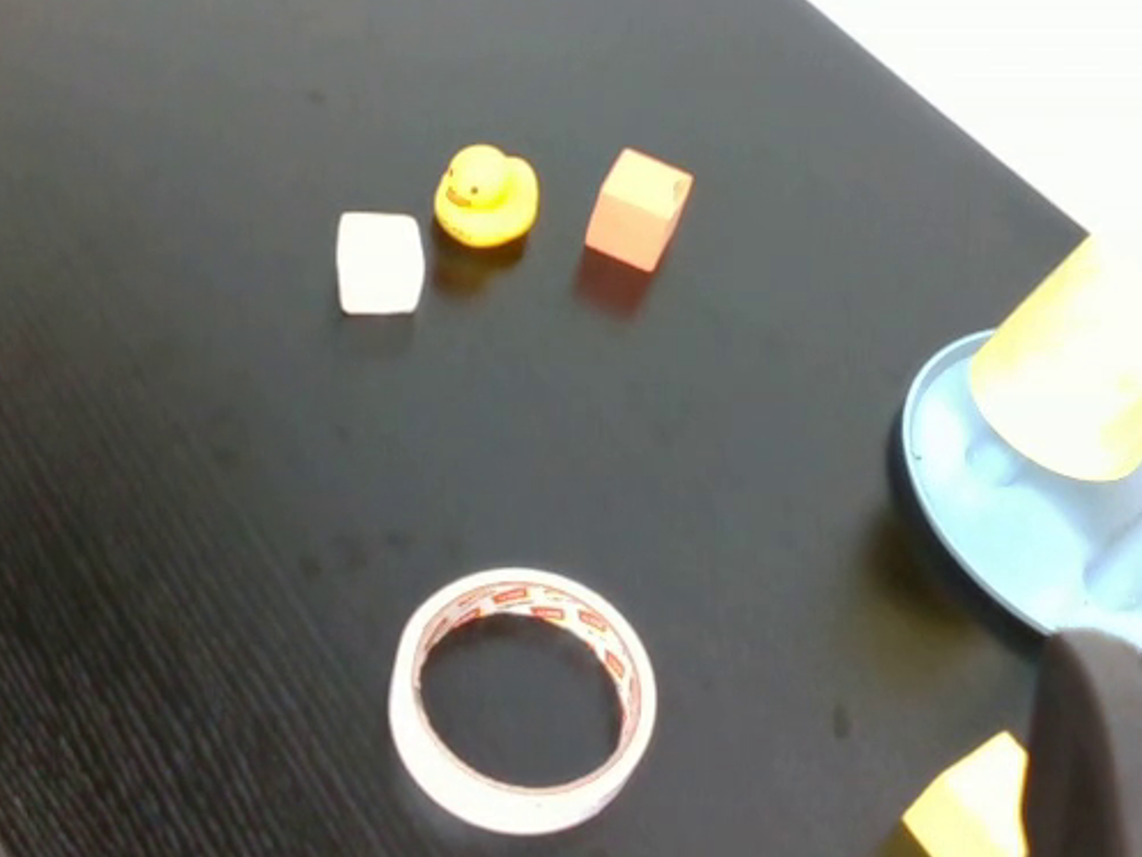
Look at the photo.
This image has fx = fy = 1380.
> Horizontally speaking, does the white block at x=377, y=260 need to move left or right to be in the middle of the image?
Options: left | right
right
> Is the duck too wide for gripper fingers that max out at 0.03m?
Options: Yes | No
Yes
